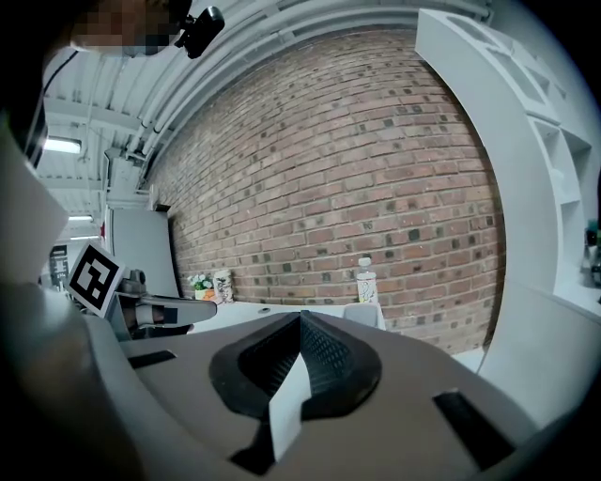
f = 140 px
Prompt: Need depth of the container @ [365, 316] from the camera. In mm, please. Format: JSON
Response: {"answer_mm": 322}

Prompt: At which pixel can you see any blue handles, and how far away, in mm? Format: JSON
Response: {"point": null, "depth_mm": null}

Prompt: What depth would a depth sensor at the camera report for pixel [233, 261] in mm? Format: JSON
Response: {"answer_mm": 763}

Prompt: Which would the camera see as farther away: pixel [432, 217] or pixel [206, 138]? Format: JSON
Response: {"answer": "pixel [206, 138]"}

